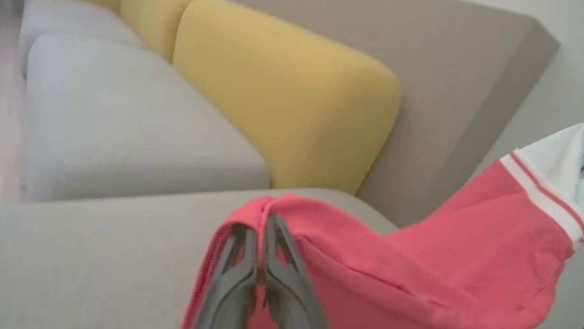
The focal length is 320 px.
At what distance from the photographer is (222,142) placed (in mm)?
919

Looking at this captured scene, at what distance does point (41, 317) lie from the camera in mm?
277

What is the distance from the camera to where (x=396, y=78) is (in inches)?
38.53

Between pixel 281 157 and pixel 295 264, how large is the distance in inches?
34.95

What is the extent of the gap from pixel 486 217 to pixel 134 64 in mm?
1337

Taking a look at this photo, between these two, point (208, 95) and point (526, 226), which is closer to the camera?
point (526, 226)

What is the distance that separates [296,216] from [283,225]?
0.051 feet

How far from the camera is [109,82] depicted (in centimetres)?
96.5

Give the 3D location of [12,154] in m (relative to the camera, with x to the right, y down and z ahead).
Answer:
(-1.014, -0.042, 1.052)

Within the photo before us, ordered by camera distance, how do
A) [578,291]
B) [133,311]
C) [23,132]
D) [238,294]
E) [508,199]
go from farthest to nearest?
[23,132] > [578,291] > [133,311] > [508,199] > [238,294]

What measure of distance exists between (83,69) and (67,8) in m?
1.329

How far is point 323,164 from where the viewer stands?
0.934 metres

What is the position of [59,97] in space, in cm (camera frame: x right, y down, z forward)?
(-61.8, -18.2, 80.3)

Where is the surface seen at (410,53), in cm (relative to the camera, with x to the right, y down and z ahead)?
(35.4, -33.3, 103.8)

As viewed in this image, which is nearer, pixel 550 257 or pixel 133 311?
pixel 550 257

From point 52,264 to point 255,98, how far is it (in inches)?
32.65

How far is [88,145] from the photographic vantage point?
0.649 meters

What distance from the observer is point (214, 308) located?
6.5 cm

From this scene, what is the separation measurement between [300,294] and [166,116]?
3.010 ft

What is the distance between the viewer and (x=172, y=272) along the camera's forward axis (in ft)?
1.279

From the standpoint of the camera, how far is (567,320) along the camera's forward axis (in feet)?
2.943

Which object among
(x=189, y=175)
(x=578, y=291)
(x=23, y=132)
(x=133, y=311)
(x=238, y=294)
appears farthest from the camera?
(x=23, y=132)
